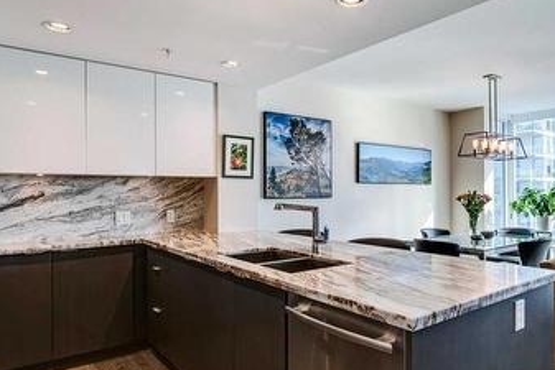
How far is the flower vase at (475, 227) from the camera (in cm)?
427.7
